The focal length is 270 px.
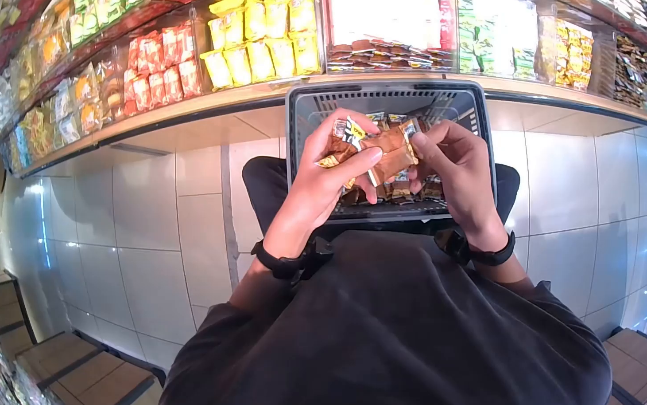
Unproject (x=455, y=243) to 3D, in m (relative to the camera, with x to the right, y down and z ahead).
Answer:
(0.181, 0.057, 0.341)

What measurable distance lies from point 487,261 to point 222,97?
2.223 feet

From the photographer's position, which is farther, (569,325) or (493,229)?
(493,229)

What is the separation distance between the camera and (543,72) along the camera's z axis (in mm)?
508

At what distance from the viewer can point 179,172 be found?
4.085ft

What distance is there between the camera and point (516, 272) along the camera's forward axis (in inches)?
11.95

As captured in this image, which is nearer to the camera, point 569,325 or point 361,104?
point 569,325

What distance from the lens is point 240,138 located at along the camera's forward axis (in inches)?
48.42

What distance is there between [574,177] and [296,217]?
1.57m

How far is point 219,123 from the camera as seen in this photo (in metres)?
1.21

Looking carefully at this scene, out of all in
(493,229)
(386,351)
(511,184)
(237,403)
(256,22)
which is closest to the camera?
(237,403)

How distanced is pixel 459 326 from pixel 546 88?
748mm

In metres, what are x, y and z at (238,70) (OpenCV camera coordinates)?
(-0.207, -0.308, 0.567)

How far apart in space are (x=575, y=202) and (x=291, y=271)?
156.8 centimetres

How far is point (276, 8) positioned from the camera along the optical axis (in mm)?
489

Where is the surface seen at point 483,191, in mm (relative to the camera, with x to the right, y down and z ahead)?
(172, -12, 260)

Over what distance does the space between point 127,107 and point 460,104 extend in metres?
0.94

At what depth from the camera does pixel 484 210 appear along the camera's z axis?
0.862 ft

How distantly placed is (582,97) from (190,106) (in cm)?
118.4

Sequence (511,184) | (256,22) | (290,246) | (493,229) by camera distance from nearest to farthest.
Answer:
1. (493,229)
2. (290,246)
3. (256,22)
4. (511,184)

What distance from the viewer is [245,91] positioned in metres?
0.62

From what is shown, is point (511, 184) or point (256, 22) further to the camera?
point (511, 184)

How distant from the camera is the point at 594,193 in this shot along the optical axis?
99.2 centimetres
